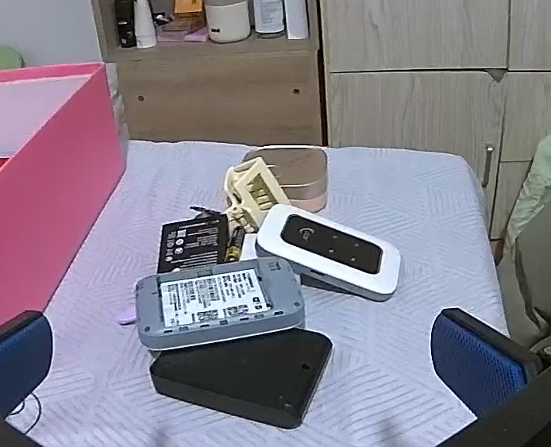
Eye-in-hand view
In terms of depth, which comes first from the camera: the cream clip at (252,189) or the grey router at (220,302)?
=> the grey router
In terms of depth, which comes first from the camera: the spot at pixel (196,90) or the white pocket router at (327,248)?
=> the white pocket router at (327,248)
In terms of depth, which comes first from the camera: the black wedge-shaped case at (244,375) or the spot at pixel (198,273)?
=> the black wedge-shaped case at (244,375)
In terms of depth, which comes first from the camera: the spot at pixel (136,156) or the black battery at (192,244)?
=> the black battery at (192,244)
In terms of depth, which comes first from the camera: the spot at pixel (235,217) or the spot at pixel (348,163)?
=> the spot at pixel (235,217)
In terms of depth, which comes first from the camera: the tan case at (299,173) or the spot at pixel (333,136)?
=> the tan case at (299,173)
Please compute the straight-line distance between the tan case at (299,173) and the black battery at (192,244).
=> 11.1 centimeters
